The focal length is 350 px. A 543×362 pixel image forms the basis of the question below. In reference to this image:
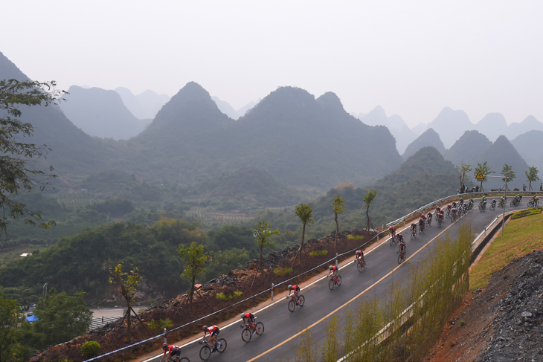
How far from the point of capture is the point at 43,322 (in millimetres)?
20531

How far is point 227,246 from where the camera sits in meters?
67.2

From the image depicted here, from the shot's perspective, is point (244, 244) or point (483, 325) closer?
point (483, 325)

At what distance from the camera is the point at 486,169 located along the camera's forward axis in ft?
181

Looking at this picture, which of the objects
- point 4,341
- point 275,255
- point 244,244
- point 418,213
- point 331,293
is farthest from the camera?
point 244,244

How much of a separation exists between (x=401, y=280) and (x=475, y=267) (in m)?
5.62

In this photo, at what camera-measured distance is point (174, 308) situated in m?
17.2

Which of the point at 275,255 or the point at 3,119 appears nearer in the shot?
the point at 3,119

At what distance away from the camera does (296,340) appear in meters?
14.9

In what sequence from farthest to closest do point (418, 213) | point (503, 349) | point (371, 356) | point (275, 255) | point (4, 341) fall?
point (418, 213)
point (275, 255)
point (4, 341)
point (503, 349)
point (371, 356)

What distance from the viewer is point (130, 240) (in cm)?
6234

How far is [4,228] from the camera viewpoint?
15578mm

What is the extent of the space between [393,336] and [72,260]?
5711 centimetres

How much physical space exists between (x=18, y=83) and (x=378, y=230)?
3031cm

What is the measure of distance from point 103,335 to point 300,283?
36.3 feet

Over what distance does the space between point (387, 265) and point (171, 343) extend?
15.0 metres

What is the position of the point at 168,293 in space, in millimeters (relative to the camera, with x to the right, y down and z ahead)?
(-16606, 18105, 55906)

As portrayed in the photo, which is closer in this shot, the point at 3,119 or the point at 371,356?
the point at 371,356

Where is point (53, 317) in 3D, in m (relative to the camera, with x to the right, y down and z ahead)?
(-13.44, 8.38, 21.36)

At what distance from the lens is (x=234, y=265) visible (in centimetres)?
5397

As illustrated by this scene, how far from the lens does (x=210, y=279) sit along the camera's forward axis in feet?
161

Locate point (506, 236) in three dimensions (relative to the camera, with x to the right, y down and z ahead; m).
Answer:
(17.97, 4.20, 26.47)

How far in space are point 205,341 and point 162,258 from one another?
48.6m
